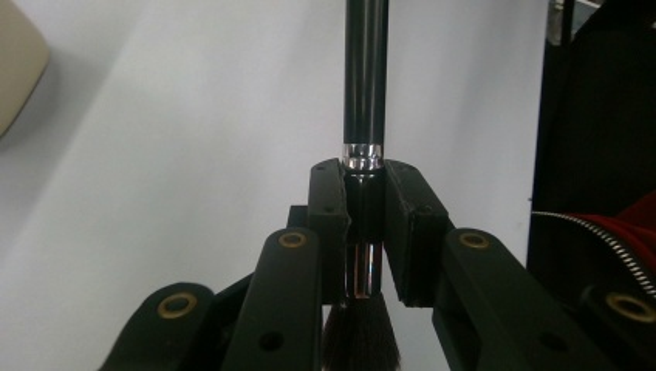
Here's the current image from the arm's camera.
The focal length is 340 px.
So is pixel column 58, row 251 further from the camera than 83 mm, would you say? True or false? true
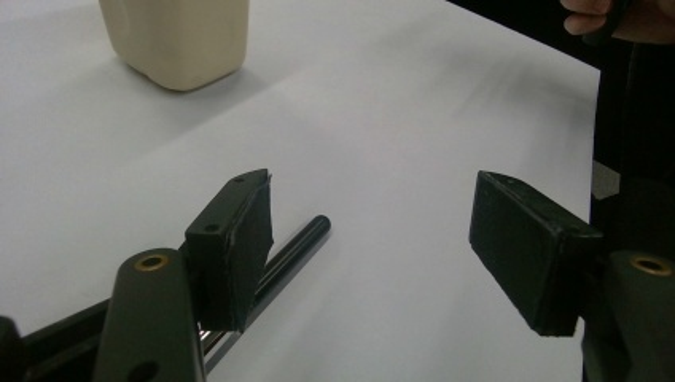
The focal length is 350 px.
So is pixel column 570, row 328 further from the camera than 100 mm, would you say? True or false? false
